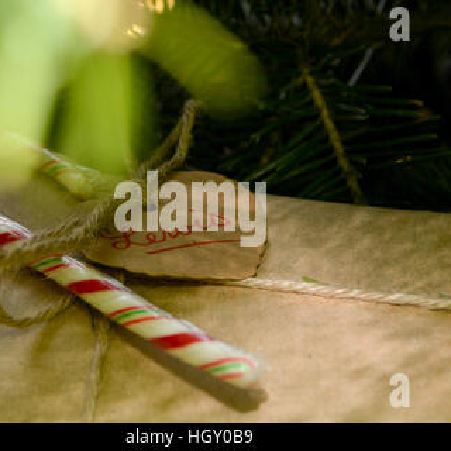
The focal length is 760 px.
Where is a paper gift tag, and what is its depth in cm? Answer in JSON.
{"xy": [192, 238], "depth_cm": 25.7}
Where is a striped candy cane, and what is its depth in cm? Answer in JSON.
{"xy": [75, 268], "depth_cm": 24.3}
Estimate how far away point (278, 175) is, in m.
0.292
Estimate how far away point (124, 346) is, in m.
0.236
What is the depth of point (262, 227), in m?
0.265
